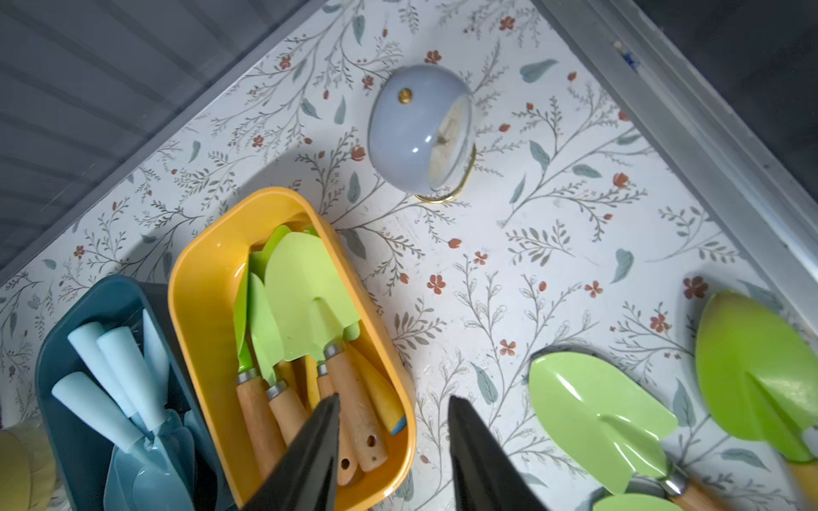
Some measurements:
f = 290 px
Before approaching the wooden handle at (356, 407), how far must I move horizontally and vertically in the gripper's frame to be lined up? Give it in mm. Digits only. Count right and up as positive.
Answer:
(-32, -108)
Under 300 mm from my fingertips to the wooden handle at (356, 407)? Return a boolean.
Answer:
true
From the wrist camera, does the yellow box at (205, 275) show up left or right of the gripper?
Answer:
left
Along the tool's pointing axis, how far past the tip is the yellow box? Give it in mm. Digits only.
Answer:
176
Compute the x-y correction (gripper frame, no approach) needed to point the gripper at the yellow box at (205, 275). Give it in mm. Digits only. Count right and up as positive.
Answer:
(-188, -58)
